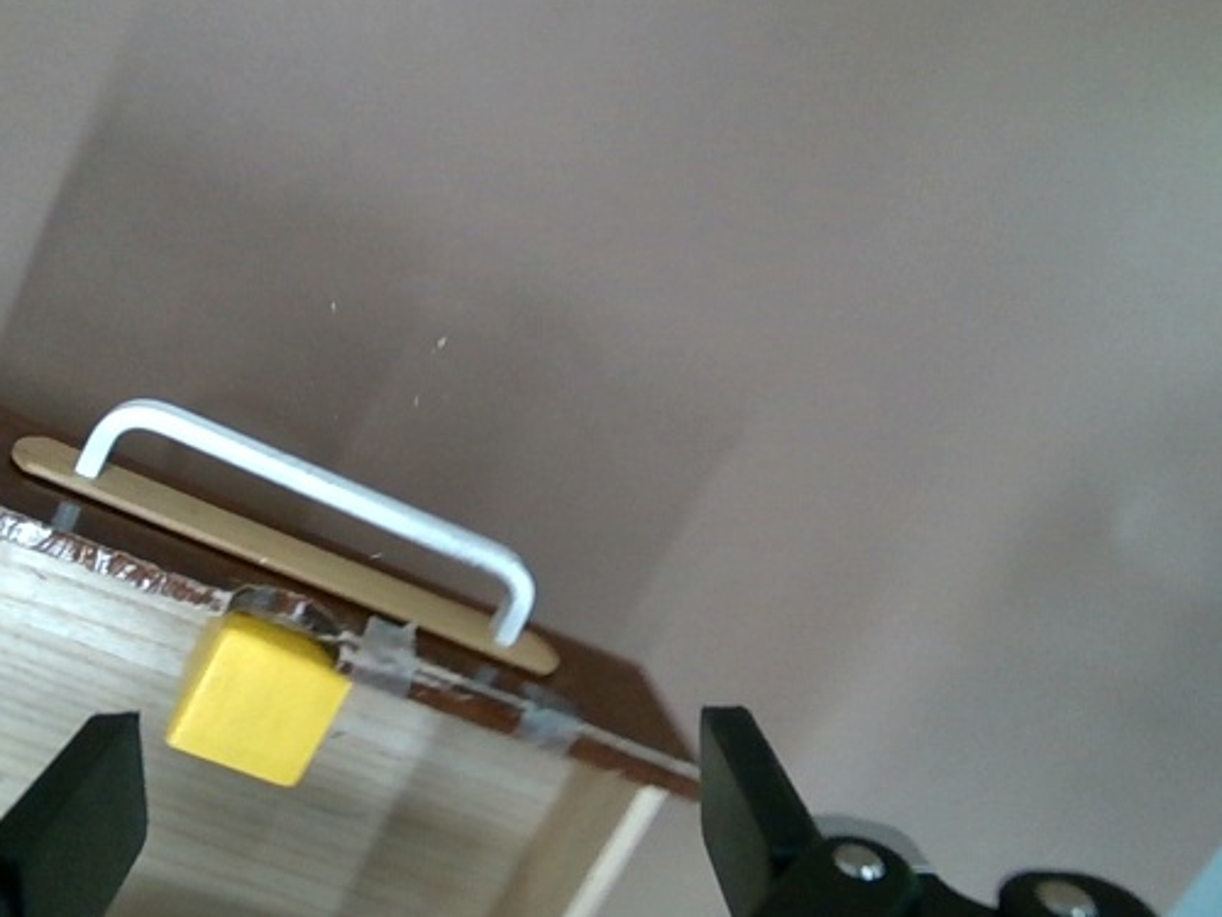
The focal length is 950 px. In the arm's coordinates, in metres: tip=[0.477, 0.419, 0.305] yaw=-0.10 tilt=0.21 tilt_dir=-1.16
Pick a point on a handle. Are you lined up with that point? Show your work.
Handle: pixel (318, 485)
Spot straight below the gripper: (390, 319)
Gap right in the picture ≈ -0.028 m
Gap up in the picture ≈ -0.023 m
Picture right, in the arm's axes = (cos(yaw), sin(yaw)) = (cos(-0.10), sin(-0.10)) = (0.995, -0.100)
Picture up, in the arm's axes = (-sin(yaw), cos(yaw)) = (0.100, 0.995)
Move = gap right * picture right + gap up * picture up = -0.028 * (0.995, -0.100) + (-0.023) * (0.100, 0.995) = (-0.030, -0.020) m
New position = tip + move = (0.477, 0.419) + (-0.030, -0.020) = (0.447, 0.399) m
Length of the move = sqrt((-0.030)^2 + (-0.020)^2) = 0.036 m
Lined up (within 0.02 m)? 0.036 >= 0.02, so no
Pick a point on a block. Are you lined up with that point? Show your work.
Block: pixel (260, 695)
Spot straight below the gripper: (390, 319)
Gap right in the picture ≈ -0.050 m
Gap up in the picture ≈ -0.087 m
Picture right, in the arm's axes = (cos(yaw), sin(yaw)) = (cos(-0.10), sin(-0.10)) = (0.995, -0.100)
Picture up, in the arm's axes = (-sin(yaw), cos(yaw)) = (0.100, 0.995)
Move = gap right * picture right + gap up * picture up = -0.050 * (0.995, -0.100) + (-0.087) * (0.100, 0.995) = (-0.058, -0.082) m
New position = tip + move = (0.477, 0.419) + (-0.058, -0.082) = (0.419, 0.337) m
Length of the move = sqrt((-0.058)^2 + (-0.082)^2) = 0.100 m
Lined up (within 0.02 m)? 0.100 >= 0.02, so no
